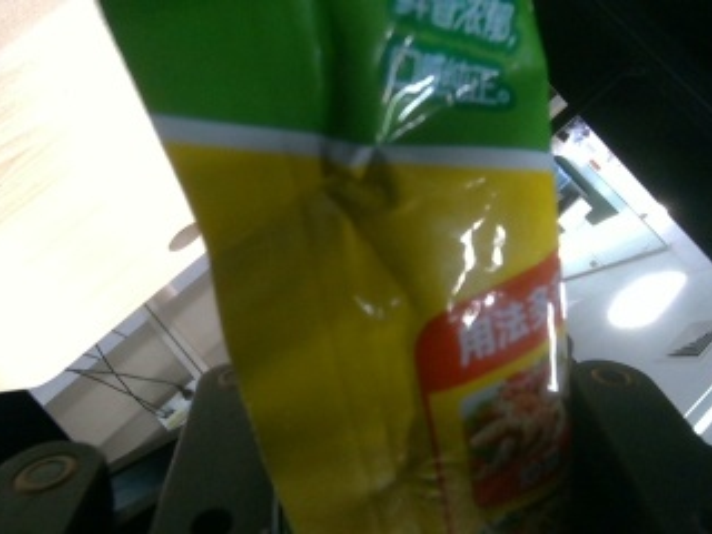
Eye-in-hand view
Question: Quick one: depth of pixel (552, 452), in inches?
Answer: 2.7

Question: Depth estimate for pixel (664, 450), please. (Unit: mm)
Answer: 63

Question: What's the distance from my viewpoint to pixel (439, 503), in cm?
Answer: 6.5

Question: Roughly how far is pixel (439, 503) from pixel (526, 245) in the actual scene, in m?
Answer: 0.036

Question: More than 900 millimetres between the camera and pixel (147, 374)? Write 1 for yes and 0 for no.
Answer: 1

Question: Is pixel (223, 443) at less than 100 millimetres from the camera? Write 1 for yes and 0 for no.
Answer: 1

